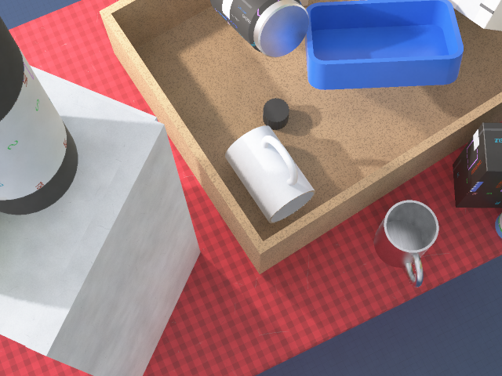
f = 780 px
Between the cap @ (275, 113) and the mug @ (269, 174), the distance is 0.12 meters.
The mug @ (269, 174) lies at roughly 1.02 meters from the camera.
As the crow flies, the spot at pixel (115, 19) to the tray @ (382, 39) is 0.37 meters.
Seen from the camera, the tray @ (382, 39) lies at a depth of 1.06 meters.
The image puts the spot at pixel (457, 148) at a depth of 1.11 meters.
